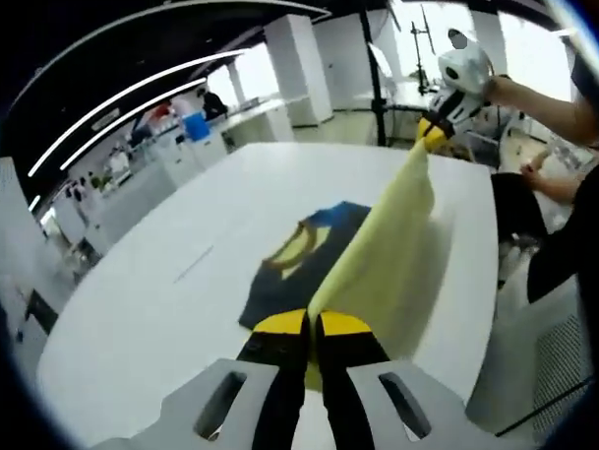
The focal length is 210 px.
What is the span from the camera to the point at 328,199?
0.506 m

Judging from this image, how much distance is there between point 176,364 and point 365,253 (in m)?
0.384

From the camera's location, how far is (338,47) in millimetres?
3213

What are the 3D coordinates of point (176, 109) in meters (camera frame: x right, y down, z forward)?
(-3.456, -3.159, 4.403)

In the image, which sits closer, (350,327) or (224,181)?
(350,327)

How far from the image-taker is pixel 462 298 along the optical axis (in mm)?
230

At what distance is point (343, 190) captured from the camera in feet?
1.691

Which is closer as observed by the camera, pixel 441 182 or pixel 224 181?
pixel 441 182

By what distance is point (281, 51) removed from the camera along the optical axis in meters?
3.084

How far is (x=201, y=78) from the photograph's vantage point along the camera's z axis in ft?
15.090

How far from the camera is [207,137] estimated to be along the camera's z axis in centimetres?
215.0

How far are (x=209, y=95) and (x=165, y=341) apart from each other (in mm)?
4332

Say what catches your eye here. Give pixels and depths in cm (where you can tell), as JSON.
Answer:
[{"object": "person", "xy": [556, 186]}, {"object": "yellow garment", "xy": [386, 257]}, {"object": "white table", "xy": [145, 306], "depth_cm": 38.2}]

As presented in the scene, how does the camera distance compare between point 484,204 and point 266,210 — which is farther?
point 266,210

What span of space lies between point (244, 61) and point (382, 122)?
5425 mm

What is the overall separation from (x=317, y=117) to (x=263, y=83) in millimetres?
1990

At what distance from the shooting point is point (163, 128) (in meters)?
4.306

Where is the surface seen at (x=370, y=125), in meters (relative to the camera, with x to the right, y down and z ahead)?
(1.218, -1.739, 3.205)
